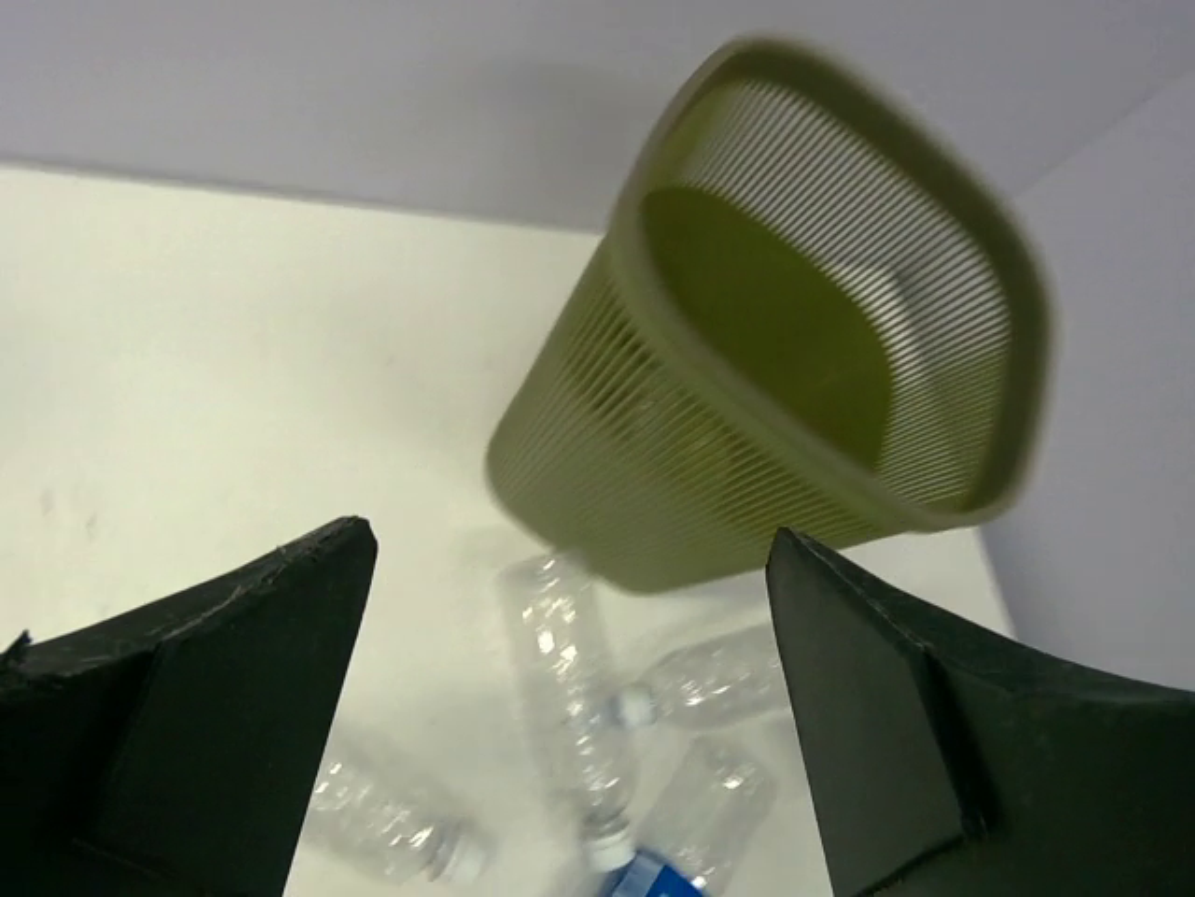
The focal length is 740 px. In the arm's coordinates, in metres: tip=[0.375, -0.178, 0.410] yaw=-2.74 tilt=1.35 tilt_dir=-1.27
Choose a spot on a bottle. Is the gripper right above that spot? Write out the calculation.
Bottle: at (549, 602)
Spot straight below the gripper: (331, 718)
Offset right in the picture: about 0.145 m
Offset up in the picture: about 0.091 m
Picture right, in the arm's axes = (cos(yaw), sin(yaw)) = (cos(-2.74), sin(-2.74)) = (-0.920, -0.391)
Picture up, in the arm's axes = (-sin(yaw), cos(yaw)) = (0.391, -0.920)
Move = offset right * picture right + offset up * picture up = 0.145 * (-0.920, -0.391) + 0.091 * (0.391, -0.920) = (-0.098, -0.140) m
New position = tip + move = (0.375, -0.178) + (-0.098, -0.140) = (0.277, -0.318) m
Distance to move = sqrt((-0.098)^2 + (-0.140)^2) = 0.171 m
Lined up (within 0.02 m)? 0.171 >= 0.02, so no
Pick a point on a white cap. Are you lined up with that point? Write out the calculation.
White cap: at (607, 851)
Spot straight below the gripper: (331, 718)
Offset right in the picture: about 0.183 m
Offset up in the picture: about -0.076 m
Picture right, in the arm's axes = (cos(yaw), sin(yaw)) = (cos(-2.74), sin(-2.74)) = (-0.920, -0.391)
Picture up, in the arm's axes = (-sin(yaw), cos(yaw)) = (0.391, -0.920)
Move = offset right * picture right + offset up * picture up = 0.183 * (-0.920, -0.391) + (-0.076) * (0.391, -0.920) = (-0.198, -0.002) m
New position = tip + move = (0.375, -0.178) + (-0.198, -0.002) = (0.177, -0.180) m
Distance to move = sqrt((-0.198)^2 + (-0.002)^2) = 0.198 m
Lined up (within 0.02 m)? 0.198 >= 0.02, so no
